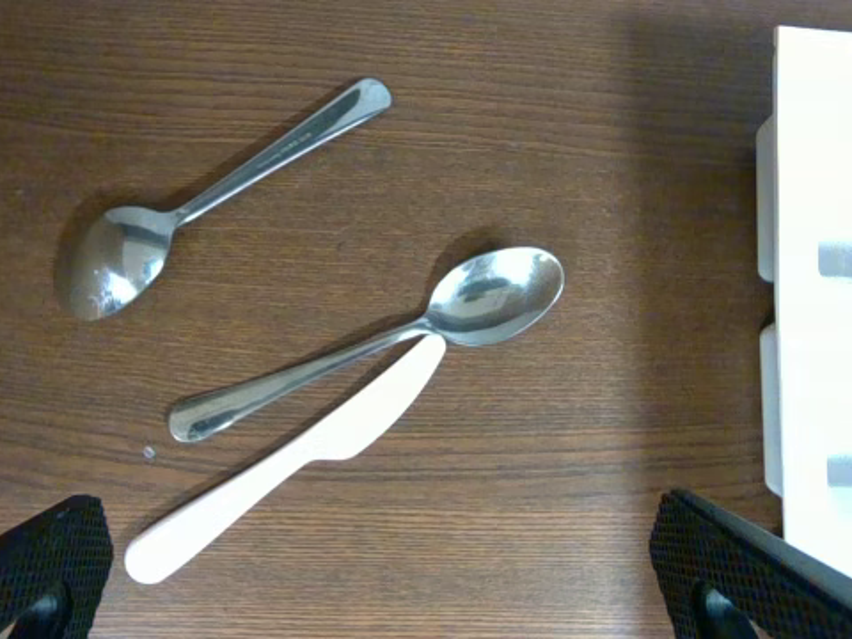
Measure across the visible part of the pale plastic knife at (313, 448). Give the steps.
Real size ≈ 17.3 cm
Edge pixels: (130, 575), (440, 362)
Apparent size = √((440 − 130)² + (575 − 362)²) = 376 px
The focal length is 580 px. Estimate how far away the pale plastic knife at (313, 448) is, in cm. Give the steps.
Depth = focal length × real size / apparent size = 580 × 17.3 / 376 = 26.7 cm
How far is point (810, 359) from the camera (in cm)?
23.3
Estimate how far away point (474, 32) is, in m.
0.298
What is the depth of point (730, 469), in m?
0.279
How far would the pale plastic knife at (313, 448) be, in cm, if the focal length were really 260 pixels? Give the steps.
Depth = focal length × real size / apparent size = 260 × 17.3 / 376 = 12.0 cm
